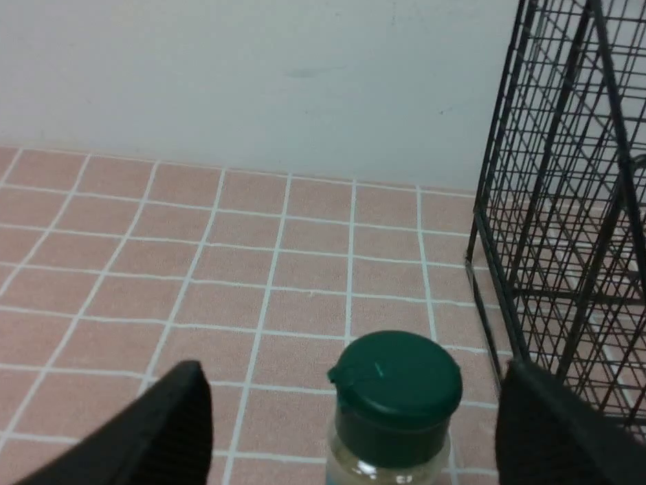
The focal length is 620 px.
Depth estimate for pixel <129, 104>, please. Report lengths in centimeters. Depth: 44.9 cm.
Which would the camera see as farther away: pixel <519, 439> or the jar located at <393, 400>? The jar located at <393, 400>, I'd say.
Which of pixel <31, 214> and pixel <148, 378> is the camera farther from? The farther one is pixel <31, 214>.
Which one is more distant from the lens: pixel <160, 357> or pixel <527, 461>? Pixel <160, 357>, it's more distant.
